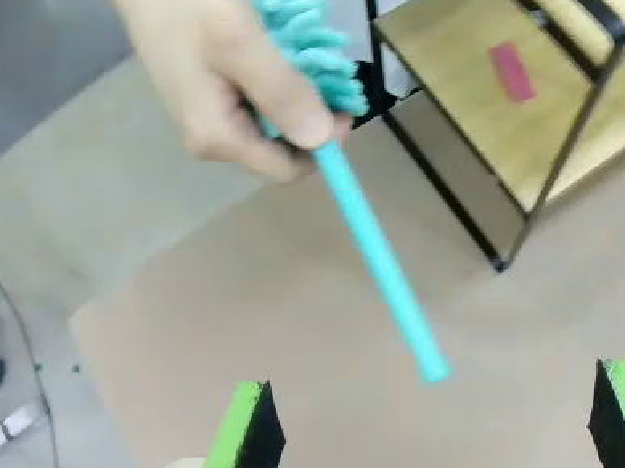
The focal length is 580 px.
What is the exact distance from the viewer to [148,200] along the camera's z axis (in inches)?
65.76

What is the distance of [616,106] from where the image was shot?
14.96 inches

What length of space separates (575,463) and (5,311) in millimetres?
1691

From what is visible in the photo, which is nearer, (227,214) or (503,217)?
(503,217)

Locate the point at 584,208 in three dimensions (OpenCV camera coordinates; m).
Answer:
(0.261, -0.024, 0.523)

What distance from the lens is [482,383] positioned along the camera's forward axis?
1.621 feet

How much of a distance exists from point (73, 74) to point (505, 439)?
1852 millimetres

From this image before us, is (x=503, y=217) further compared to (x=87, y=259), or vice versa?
(x=87, y=259)

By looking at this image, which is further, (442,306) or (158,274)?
(158,274)

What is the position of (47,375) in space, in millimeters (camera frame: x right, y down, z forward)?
(-783, 410, 1561)

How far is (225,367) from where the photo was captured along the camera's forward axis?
1.784 ft

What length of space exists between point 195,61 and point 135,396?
39.9 cm

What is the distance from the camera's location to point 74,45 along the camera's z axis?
1.892 m

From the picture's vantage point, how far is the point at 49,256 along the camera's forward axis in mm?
1685

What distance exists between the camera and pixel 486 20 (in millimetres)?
422

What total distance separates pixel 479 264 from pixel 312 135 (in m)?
0.320

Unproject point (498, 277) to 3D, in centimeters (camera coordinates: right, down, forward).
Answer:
(17.1, 4.1, 52.0)

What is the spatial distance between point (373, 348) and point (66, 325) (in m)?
1.340

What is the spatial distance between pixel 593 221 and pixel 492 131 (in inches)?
7.81

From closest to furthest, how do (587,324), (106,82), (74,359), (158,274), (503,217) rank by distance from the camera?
(587,324), (503,217), (158,274), (74,359), (106,82)

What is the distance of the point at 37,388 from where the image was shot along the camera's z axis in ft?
5.093

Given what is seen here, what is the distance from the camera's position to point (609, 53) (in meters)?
0.194

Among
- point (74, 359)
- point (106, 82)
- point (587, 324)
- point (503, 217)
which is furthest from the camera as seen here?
point (106, 82)
